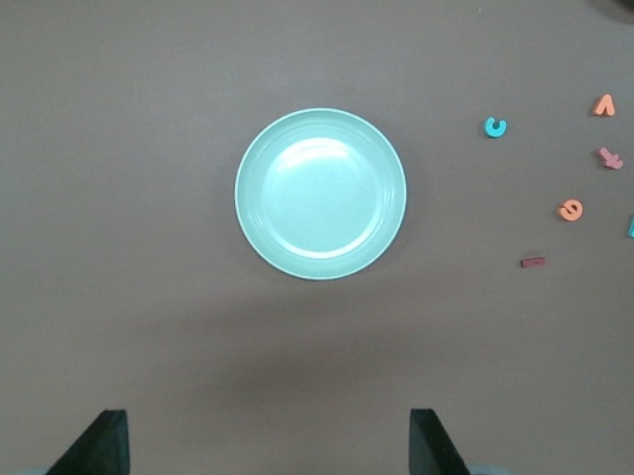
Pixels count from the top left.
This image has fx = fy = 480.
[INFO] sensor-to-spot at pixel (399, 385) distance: 606 mm.
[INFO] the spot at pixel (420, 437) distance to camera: 136 mm.
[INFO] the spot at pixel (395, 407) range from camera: 608 mm.
